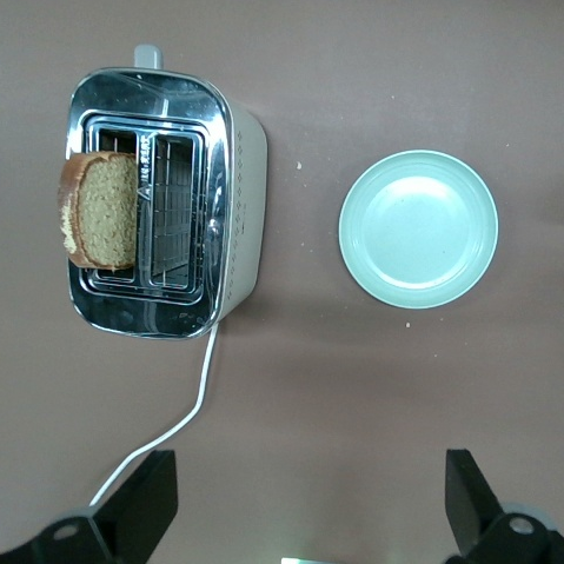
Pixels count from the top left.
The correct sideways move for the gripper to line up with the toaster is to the left.
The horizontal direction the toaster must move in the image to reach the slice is left.
